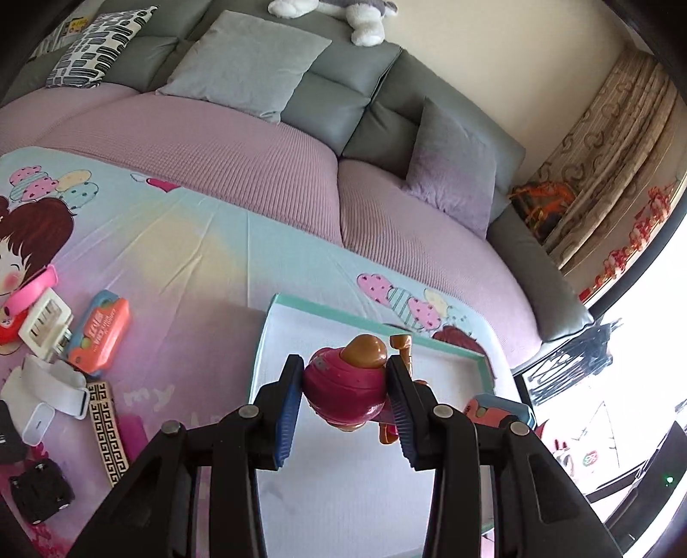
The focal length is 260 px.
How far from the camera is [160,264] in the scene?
0.21 m

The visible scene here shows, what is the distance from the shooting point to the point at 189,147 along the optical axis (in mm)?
353

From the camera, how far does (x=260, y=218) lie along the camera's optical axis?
33.0 centimetres

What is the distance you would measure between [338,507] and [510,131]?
160.2 centimetres

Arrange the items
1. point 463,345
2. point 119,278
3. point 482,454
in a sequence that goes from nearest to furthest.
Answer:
point 482,454 → point 119,278 → point 463,345

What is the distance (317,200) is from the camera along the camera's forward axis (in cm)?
45.8

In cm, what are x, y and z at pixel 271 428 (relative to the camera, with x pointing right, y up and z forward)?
(-2.2, -4.1, 7.3)

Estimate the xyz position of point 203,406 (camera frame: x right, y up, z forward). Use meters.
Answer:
(-0.103, -0.082, 0.164)

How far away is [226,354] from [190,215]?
17.8cm

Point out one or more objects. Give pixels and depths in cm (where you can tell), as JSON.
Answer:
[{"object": "white roll", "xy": [56, 384]}, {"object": "orange case", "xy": [99, 333]}, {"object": "tray", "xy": [275, 339], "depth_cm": 22.8}, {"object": "pink band", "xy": [32, 292]}, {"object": "black toy car", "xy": [41, 489]}, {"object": "patterned strip", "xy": [107, 434]}]

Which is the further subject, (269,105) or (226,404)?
(269,105)

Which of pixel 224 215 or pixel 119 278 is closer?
pixel 119 278

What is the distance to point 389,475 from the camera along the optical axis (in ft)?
0.63

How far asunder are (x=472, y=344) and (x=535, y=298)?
636 millimetres

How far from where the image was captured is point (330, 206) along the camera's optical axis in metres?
0.48

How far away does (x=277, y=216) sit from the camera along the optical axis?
388 millimetres

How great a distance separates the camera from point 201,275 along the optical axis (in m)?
0.23

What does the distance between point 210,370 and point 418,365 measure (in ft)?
0.73
